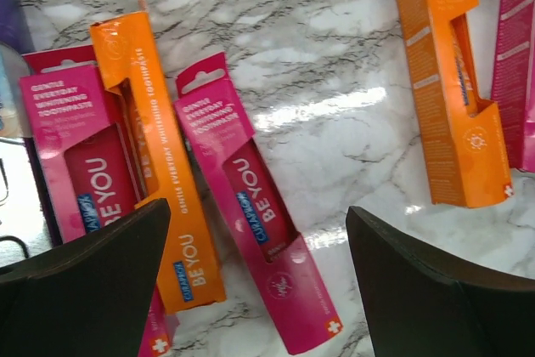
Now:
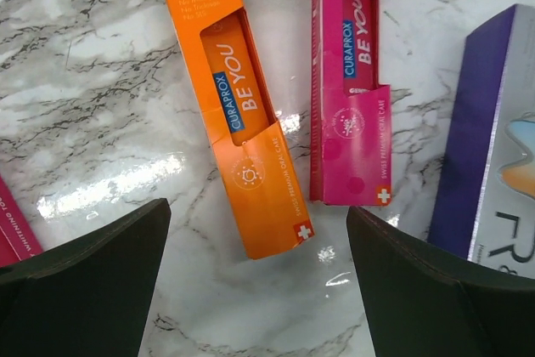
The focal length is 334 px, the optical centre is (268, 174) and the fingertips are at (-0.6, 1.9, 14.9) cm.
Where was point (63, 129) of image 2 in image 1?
[299, 88]
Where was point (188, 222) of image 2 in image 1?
[391, 178]
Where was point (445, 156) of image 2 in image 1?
out of view
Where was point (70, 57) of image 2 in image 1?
[310, 27]
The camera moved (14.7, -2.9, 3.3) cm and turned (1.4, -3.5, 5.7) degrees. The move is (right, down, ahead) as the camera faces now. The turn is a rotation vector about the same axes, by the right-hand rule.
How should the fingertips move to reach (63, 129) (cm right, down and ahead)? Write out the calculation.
In image 1: (299, 88)
Lens distortion: small
Corrected for the turn = (299, 88) rotated by (-1.4, 3.5, -5.7) degrees = (311, 92)
Disparity in x = 311 − 63 = 248 px
Pixels from centre = 311 − 268 = 43 px
Depth = (focal length × move right − pixels from centre × move ahead) ÷ disparity = (334 × 14.7 − 43 × 3.3) ÷ 248 = (4909.8 − 141.9) ÷ 248 = 4767.9 ÷ 248 = 19.2 cm
Right of the camera ≈ -12.0 cm
Down from the camera ≈ -2.6 cm
Offset = (right, down, depth) − fingertips = (-12.0, -2.6, 19.2) − (-0.6, 1.9, 14.9) = (-11.4, -4.5, 4.3) cm
Is that point where the fingertips would close? no
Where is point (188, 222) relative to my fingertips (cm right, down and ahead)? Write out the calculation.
In image 1: (391, 178)
Lens distortion: small
Corrected for the turn = (391, 178) rotated by (-1.4, 3.5, -5.7) degrees = (415, 173)
Disparity in x = 415 − 188 = 227 px
Pixels from centre = 415 − 268 = 147 px
Depth = (focal length × move right − pixels from centre × move ahead) ÷ disparity = (334 × 14.7 − 147 × 3.3) ÷ 227 = (4909.8 − 485.1) ÷ 227 = 4424.7 ÷ 227 = 19.5 cm
Right of the camera = (x − centre x) × depth ÷ focal length = (188 − 268) × 19.5 ÷ 334 = -4.7 cm
Down from the camera = (y − centre y) × depth ÷ focal length = (222 − 174) × 19.5 ÷ 334 = 2.8 cm
Offset = (right, down, depth) − fingertips = (-4.7, 2.8, 19.5) − (-0.6, 1.9, 14.9) = (-4.1, 0.9, 4.6) cm
Is that point where the fingertips would close? no
